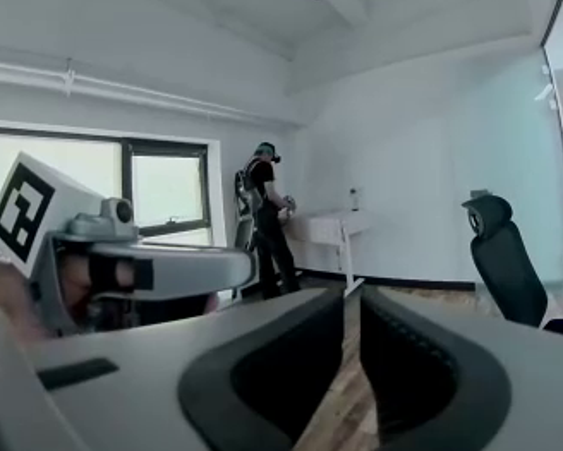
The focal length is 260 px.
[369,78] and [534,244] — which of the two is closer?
[534,244]

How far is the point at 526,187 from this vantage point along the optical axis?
1.587 metres

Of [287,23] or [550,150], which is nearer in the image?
[550,150]

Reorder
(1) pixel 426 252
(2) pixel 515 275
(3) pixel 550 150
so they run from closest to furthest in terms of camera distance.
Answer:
(2) pixel 515 275, (3) pixel 550 150, (1) pixel 426 252

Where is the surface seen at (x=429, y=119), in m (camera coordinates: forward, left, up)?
(2.060, -1.403, 1.005)

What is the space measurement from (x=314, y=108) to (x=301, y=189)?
1042mm

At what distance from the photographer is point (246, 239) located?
2604mm

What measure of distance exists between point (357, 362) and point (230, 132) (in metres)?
2.594

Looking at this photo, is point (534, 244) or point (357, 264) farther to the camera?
point (357, 264)

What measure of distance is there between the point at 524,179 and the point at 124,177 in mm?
3684

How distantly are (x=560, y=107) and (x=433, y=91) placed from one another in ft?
4.026

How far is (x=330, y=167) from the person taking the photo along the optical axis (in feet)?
9.732

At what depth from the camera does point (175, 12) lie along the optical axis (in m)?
2.131

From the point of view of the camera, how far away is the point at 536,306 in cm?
80.7

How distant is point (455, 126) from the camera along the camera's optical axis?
6.245ft

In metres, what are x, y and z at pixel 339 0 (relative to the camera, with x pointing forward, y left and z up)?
(2.011, -0.455, 2.301)

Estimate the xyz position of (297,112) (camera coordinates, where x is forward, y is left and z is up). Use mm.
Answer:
(3172, -162, 1453)

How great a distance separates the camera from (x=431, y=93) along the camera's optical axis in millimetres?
1990

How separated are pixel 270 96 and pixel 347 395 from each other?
313.2 centimetres

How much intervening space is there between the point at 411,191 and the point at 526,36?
1.937 metres

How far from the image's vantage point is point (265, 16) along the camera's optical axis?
99.19 inches

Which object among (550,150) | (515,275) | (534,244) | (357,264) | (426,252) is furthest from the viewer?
(357,264)

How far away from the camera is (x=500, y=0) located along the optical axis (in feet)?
4.246
